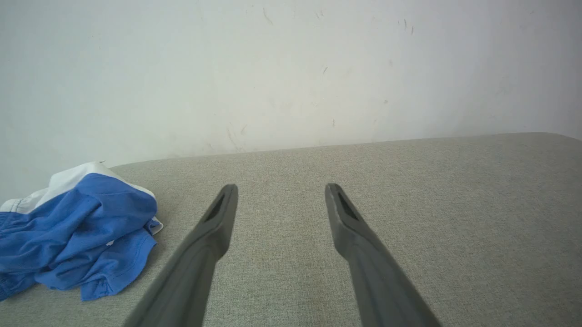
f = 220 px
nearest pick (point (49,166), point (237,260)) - point (237,260)
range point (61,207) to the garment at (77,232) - 0.034 meters
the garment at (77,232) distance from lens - 0.218 meters
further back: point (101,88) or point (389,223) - point (101,88)
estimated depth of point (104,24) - 0.410 meters
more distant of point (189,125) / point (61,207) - point (189,125)
